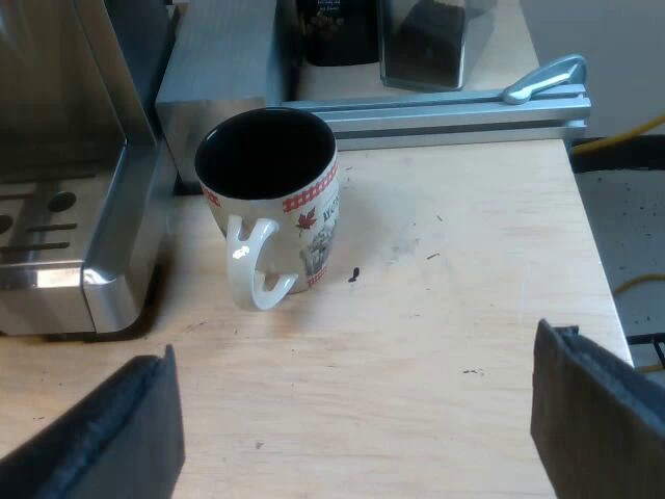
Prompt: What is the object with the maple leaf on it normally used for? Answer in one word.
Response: Drinking

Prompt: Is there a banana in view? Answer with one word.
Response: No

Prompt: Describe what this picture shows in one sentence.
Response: A white mug with a black inside and a red maple leaf design stands on a light wooden surface beside a metal machine, with two dark gripper fingers at the lower edges.

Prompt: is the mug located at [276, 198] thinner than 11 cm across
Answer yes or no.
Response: yes

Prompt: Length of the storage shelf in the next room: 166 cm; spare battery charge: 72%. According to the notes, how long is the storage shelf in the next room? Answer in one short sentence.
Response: The storage shelf is 166 cm long.

